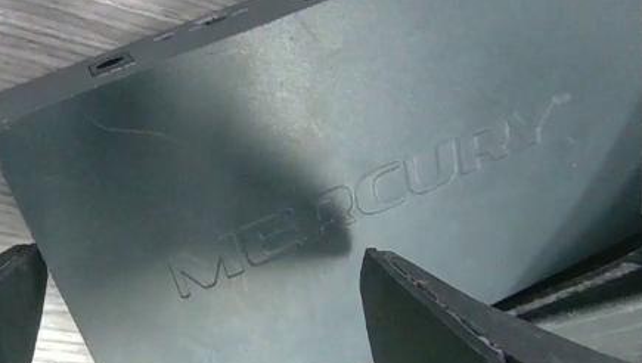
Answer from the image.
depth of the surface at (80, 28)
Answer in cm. 13.8
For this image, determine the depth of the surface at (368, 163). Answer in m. 0.155
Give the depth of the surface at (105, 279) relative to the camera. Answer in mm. 136
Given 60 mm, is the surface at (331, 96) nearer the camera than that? No.
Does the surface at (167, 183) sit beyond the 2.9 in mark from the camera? Yes.
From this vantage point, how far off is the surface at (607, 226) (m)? 0.198
